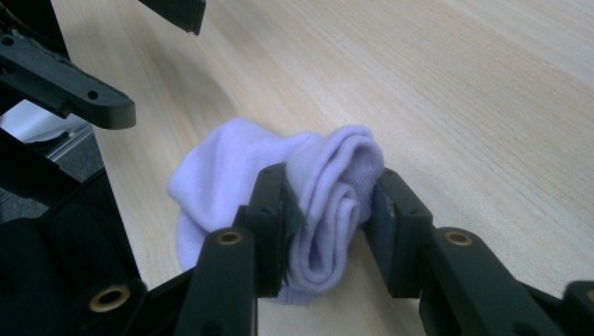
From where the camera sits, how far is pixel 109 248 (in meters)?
0.259

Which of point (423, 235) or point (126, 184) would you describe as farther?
point (126, 184)

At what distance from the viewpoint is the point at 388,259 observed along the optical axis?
7.6 cm

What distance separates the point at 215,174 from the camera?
10.3 cm

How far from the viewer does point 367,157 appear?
8.9 centimetres

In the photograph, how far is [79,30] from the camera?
229 millimetres

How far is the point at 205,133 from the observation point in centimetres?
15.7

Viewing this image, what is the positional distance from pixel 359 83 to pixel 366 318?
100mm

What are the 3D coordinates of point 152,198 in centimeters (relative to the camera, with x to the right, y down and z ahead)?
(-7.1, 1.5, 14.9)

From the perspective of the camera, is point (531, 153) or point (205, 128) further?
point (205, 128)

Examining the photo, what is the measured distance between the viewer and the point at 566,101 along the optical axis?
4.49 inches

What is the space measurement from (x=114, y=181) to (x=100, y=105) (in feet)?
0.239

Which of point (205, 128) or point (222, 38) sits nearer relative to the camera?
point (205, 128)

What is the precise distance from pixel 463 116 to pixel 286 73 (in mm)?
85

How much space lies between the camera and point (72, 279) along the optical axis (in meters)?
0.238

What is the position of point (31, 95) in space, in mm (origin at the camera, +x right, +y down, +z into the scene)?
(-89, -24, 102)

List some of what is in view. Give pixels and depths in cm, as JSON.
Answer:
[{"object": "cloth", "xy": [231, 168], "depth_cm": 10.1}]
